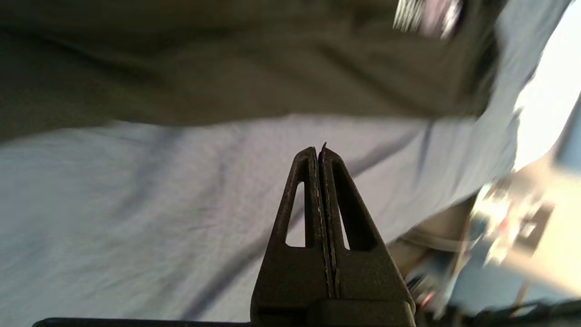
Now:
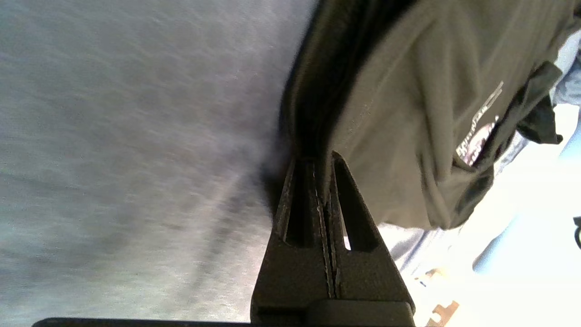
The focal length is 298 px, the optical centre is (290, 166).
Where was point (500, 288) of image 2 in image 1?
out of view
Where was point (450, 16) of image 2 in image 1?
out of view
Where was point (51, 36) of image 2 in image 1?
out of view
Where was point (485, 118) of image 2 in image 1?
out of view
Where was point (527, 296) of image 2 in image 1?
out of view
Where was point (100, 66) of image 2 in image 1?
out of view
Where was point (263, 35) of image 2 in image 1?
out of view
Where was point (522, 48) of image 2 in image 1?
out of view
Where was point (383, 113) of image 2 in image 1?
out of view
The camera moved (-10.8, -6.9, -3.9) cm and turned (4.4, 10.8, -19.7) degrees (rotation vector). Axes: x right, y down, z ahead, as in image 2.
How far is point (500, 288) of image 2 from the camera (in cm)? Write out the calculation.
Match in image 1: out of view, so can't triangulate
Depth by eye ≈ 141.9 cm
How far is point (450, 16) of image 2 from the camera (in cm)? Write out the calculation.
Match in image 1: out of view, so can't triangulate
Depth by eye ≈ 14.9 cm
